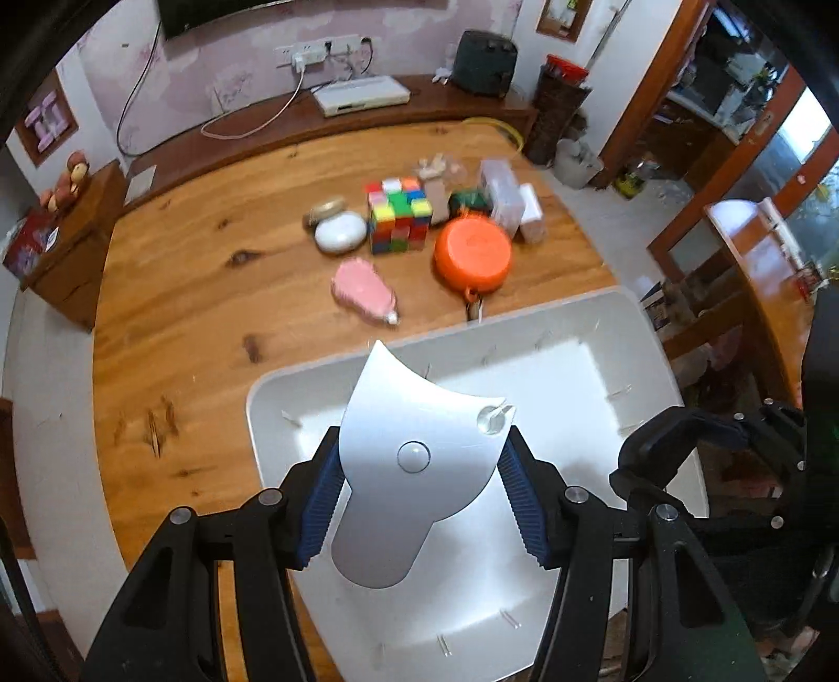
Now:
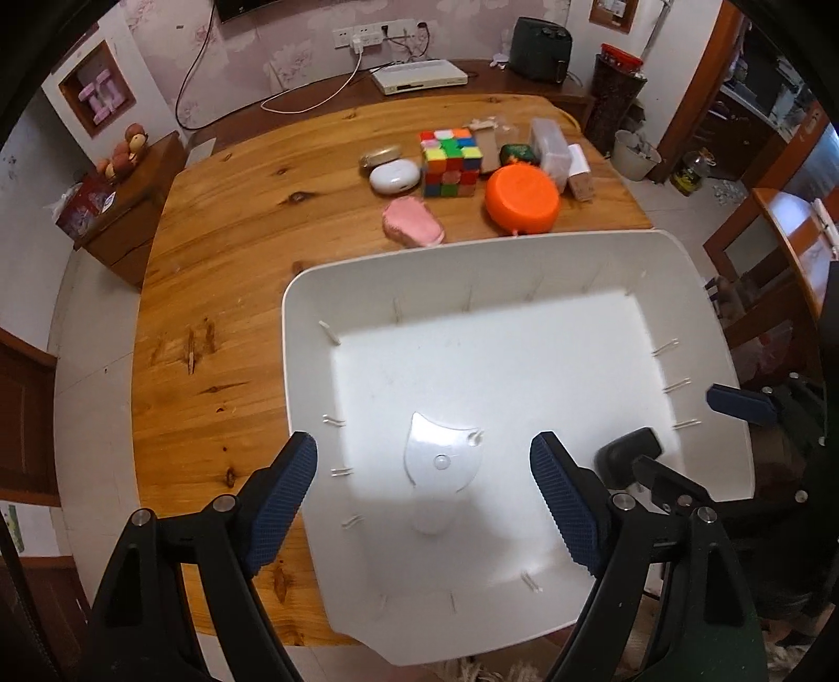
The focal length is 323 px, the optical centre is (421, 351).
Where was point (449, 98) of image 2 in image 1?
[394, 131]
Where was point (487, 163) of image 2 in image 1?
[437, 214]
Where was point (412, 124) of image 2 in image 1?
[357, 164]
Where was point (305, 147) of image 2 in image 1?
[246, 195]
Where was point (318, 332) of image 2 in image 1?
[281, 423]
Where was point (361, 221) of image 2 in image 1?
[311, 285]
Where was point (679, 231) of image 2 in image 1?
[622, 236]
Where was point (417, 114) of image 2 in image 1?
[362, 152]
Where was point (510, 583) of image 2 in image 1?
[492, 622]
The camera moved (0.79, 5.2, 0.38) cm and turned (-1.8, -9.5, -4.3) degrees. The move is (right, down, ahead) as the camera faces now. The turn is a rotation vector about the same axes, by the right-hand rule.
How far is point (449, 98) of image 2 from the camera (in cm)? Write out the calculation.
In image 1: (394, 131)
Lens distortion: too large to triangulate
Estimated depth ≈ 39.0 cm
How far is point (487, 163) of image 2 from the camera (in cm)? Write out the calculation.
In image 1: (437, 214)
Lens distortion: too large to triangulate
Estimated depth ≈ 30.0 cm
